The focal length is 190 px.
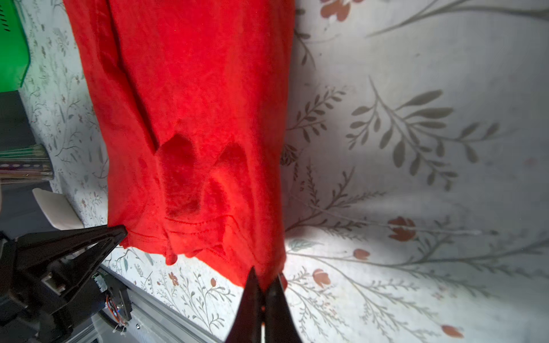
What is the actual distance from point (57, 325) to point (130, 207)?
1.000 ft

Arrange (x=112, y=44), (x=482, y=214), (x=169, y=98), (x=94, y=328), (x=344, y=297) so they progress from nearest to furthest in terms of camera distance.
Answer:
(x=482, y=214), (x=344, y=297), (x=169, y=98), (x=112, y=44), (x=94, y=328)

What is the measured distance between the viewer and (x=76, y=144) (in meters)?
0.324

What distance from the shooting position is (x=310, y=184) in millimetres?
113

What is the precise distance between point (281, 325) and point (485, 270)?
0.288 ft

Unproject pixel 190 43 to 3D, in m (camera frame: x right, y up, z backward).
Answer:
(-0.048, 0.075, -0.124)

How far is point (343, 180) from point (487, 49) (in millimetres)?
68

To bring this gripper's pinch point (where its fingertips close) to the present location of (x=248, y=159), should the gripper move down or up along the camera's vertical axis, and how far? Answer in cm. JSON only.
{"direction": "up", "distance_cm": 5.5}

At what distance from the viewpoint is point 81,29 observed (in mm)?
195

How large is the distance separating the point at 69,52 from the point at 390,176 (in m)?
0.394

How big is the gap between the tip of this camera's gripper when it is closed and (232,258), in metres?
0.058

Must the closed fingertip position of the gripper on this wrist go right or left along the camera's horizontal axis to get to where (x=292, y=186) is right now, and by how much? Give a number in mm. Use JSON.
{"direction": "right", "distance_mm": 18}

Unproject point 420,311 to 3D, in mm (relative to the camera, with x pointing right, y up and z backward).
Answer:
(78, -68, -96)

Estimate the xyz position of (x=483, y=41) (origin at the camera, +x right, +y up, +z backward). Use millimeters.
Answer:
(76, 41, -67)

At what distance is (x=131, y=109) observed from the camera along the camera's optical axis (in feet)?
0.576

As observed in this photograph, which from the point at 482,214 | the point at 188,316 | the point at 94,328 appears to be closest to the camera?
the point at 482,214

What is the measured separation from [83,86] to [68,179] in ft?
0.827

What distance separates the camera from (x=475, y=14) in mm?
67

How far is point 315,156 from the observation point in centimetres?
10.8

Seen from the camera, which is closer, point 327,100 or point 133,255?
point 327,100

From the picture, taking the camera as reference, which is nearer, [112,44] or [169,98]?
[169,98]

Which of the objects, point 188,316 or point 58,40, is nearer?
point 188,316

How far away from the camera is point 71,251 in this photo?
19.1 centimetres

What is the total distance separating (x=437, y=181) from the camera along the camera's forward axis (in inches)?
3.22

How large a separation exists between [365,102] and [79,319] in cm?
55.3

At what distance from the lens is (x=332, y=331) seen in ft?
0.418

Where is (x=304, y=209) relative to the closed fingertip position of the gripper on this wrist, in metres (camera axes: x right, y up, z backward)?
(0.025, 0.026, -0.025)
